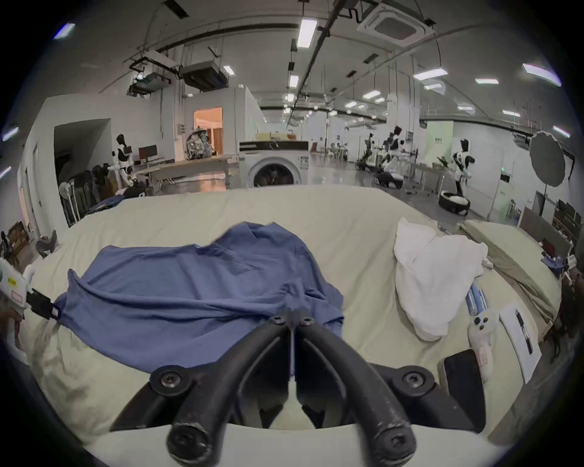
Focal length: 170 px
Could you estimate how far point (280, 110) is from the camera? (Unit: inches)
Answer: Estimated at 248.0 in.
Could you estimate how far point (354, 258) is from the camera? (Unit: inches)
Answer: Estimated at 14.2 in.
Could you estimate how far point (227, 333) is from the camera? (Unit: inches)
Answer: Estimated at 8.2 in.
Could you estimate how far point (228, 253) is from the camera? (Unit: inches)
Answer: Estimated at 13.6 in.
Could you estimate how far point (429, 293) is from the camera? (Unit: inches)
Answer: Estimated at 9.1 in.
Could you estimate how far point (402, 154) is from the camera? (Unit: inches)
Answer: Estimated at 127.5 in.
